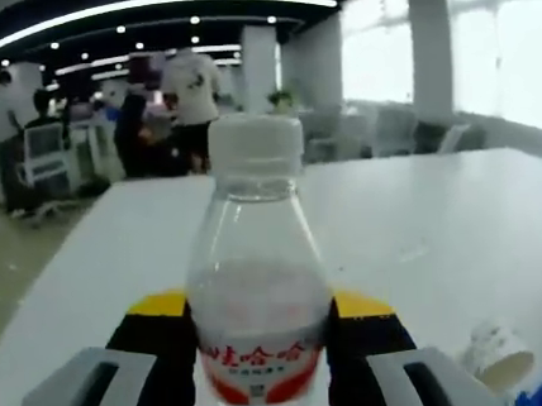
which farther pixel (191, 67) vs pixel (191, 244) ... pixel (191, 67)
pixel (476, 65) or pixel (452, 115) nearer camera ... pixel (476, 65)
nearer the camera, pixel (390, 55) or pixel (141, 143) ... pixel (141, 143)
depth to pixel (408, 123) ... 2.2 m
